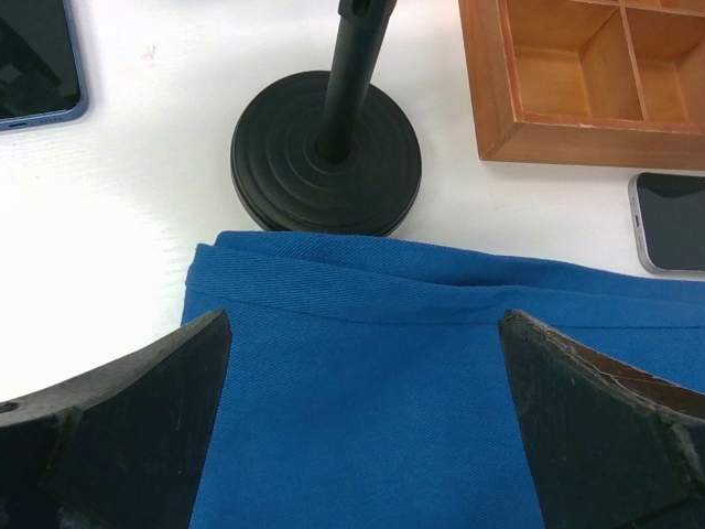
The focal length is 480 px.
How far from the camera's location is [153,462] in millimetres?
98

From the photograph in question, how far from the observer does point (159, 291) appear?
25.4cm

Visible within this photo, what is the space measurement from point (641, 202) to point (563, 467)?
27.5cm

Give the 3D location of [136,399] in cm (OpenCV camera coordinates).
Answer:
(-4.1, 2.6, 9.2)

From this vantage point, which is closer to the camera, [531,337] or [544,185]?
[531,337]

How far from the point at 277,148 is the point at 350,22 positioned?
11.0 cm

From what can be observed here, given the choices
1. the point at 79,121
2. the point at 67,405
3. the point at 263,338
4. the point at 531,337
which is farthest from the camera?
the point at 79,121

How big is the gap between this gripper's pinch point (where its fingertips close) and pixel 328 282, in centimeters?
7.3

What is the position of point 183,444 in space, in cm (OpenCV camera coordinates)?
(-4.0, 4.3, 11.3)

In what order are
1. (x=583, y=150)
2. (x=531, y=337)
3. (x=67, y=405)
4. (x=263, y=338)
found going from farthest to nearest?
(x=583, y=150)
(x=263, y=338)
(x=531, y=337)
(x=67, y=405)

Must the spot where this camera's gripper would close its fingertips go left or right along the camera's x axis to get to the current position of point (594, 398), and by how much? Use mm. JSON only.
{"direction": "right", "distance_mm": 41}

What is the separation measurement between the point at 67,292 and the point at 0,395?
55 mm

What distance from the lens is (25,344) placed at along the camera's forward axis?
9.35 inches

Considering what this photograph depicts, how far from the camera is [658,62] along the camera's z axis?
350 mm

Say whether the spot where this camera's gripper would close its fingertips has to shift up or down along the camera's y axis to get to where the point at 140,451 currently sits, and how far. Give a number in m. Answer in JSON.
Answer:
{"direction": "down", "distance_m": 0.019}

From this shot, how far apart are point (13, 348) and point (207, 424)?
165 mm

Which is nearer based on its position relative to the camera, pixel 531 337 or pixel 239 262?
pixel 531 337

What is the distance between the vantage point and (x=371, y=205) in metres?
0.274

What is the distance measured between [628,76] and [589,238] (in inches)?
4.09

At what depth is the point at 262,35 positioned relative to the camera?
0.992 ft

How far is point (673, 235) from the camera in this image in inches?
12.24

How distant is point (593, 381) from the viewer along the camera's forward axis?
0.286ft

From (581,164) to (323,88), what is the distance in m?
0.181

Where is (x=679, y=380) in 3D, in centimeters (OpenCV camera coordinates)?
(17.5, 6.2, 24.7)

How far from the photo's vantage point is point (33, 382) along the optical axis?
0.768 ft

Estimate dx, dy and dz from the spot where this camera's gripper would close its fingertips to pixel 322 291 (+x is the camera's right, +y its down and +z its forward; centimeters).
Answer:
(-1.8, -0.5, 7.1)

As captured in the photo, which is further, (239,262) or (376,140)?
(376,140)
